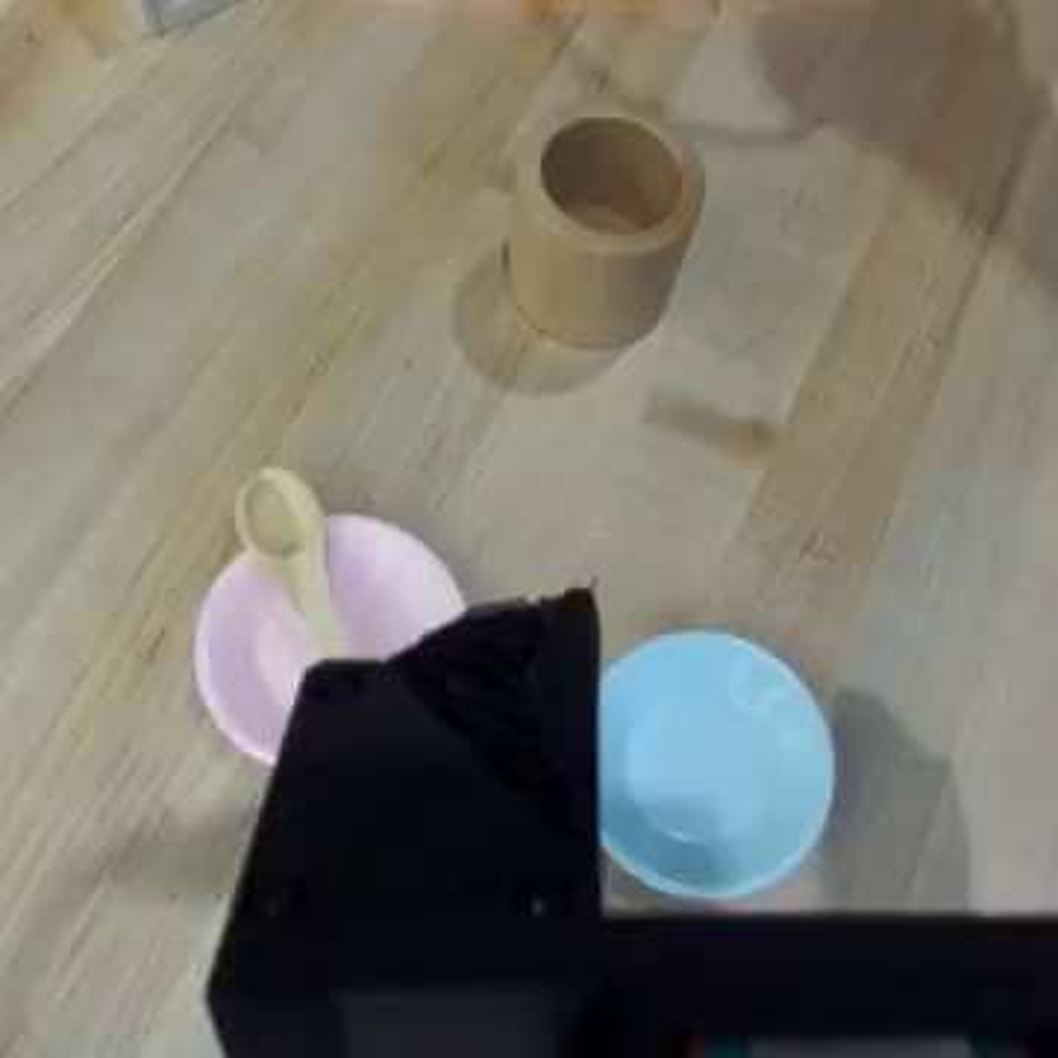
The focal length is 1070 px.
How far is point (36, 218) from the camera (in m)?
0.364
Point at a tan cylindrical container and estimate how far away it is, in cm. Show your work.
Location: (606, 177)
Edge pixels: (593, 344), (615, 115)
Apparent size = √((615 − 593)² + (344 − 115)²) = 230 px
True size ≈ 7.3 cm
Distance from the camera = focal length × true size / apparent size = 1070 × 7.3 / 230 = 34.0 cm
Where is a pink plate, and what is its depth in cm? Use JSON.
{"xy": [392, 586], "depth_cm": 32.9}
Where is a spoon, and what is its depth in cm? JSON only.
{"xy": [274, 504], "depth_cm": 32.4}
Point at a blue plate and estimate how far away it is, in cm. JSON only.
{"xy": [712, 724], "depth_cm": 33.0}
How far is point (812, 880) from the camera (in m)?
0.322
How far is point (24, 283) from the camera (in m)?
0.356
